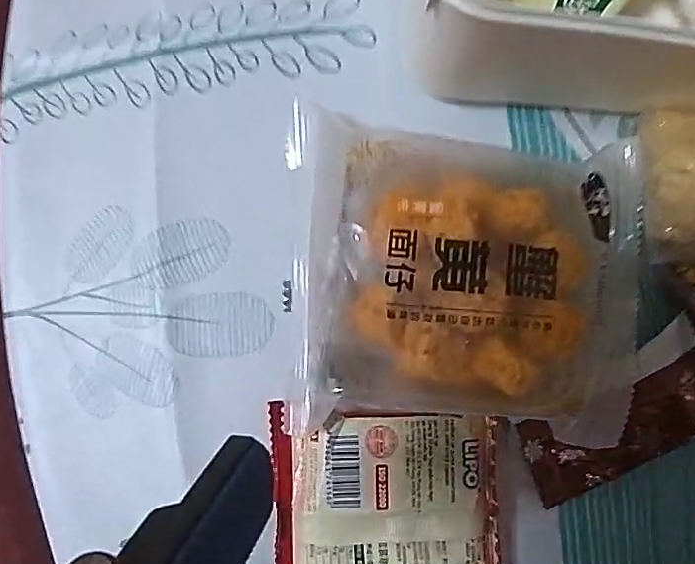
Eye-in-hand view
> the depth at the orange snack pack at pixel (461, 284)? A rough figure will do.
The orange snack pack at pixel (461, 284) sits about 7 inches away.
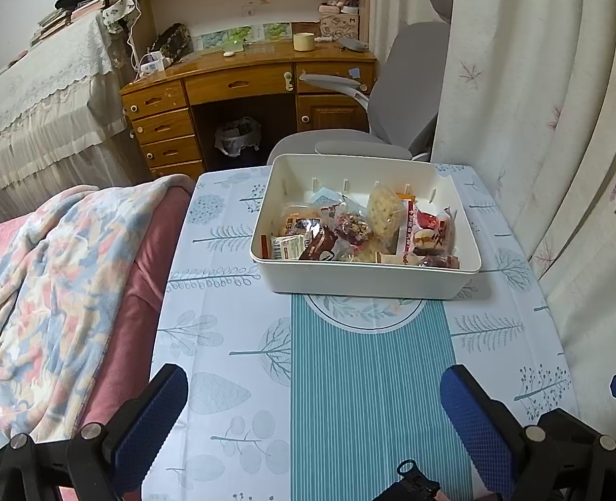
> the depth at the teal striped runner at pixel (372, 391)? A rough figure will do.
The teal striped runner at pixel (372, 391) sits about 14 inches away.
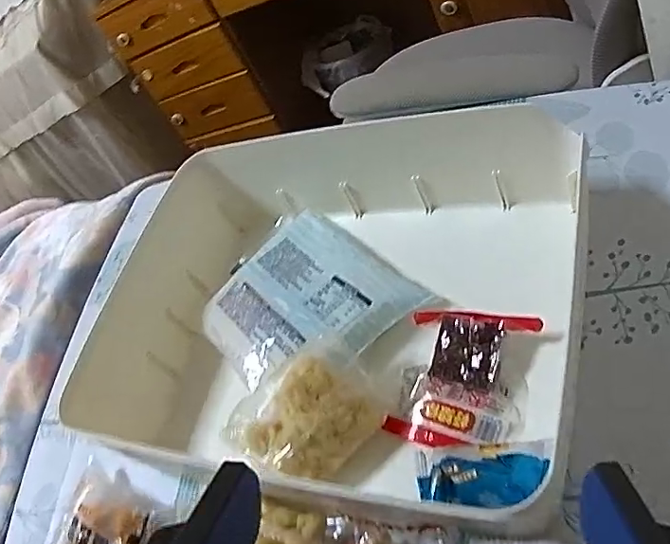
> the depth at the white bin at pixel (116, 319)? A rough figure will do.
The white bin at pixel (116, 319) sits about 16 inches away.
